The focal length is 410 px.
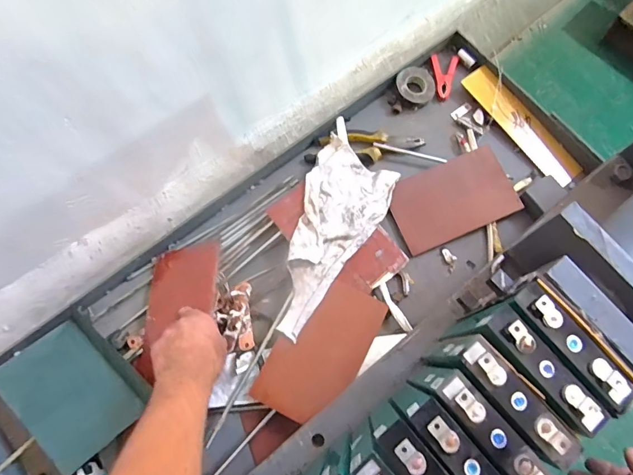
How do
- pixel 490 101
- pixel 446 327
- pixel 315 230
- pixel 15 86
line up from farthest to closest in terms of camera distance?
pixel 15 86
pixel 490 101
pixel 315 230
pixel 446 327

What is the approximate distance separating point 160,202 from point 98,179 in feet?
0.670

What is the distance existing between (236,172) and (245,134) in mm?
129

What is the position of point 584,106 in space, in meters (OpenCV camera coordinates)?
(1.073, -0.523, 1.538)

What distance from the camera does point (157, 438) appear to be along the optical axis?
377mm

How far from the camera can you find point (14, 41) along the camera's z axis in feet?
2.635

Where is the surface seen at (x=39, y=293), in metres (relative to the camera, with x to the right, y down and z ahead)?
(-0.800, 0.166, 1.333)

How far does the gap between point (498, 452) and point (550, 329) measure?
0.400 feet

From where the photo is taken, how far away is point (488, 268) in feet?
1.974

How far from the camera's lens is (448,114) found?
77.3cm

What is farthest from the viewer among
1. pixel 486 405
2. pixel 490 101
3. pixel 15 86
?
pixel 15 86

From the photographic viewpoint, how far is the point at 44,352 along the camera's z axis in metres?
0.685

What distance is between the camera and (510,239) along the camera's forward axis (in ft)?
2.310

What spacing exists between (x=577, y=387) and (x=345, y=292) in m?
0.375

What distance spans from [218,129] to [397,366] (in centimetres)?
92.7

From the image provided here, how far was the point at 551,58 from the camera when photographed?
1.582 m

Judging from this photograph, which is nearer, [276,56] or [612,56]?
[276,56]

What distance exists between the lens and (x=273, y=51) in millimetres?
1134

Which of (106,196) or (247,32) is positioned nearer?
(247,32)

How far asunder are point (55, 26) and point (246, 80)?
44.4 cm

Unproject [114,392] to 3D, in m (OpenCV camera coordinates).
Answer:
(-0.300, 0.235, 0.670)

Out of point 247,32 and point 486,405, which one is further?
point 247,32

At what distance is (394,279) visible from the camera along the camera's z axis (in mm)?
688
